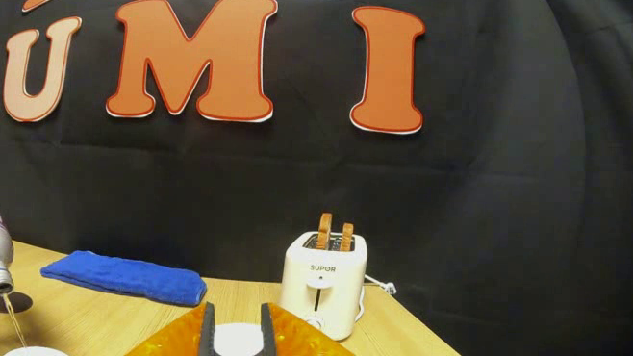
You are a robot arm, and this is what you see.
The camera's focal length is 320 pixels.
camera depth of the spot at pixel (42, 63): 0.539 metres
which farther the spot at pixel (129, 191) or the spot at pixel (331, 276): The spot at pixel (129, 191)
the spot at pixel (139, 206) depth (from camera): 0.606 metres
estimated depth of the spot at pixel (318, 349): 0.105 metres
distance between the spot at pixel (139, 206) and the spot at pixel (129, 191): 0.045 metres
3D distance between the spot at pixel (389, 136) and the spot at pixel (217, 176): 0.359 metres
the spot at pixel (389, 136) camera distance: 0.599 metres
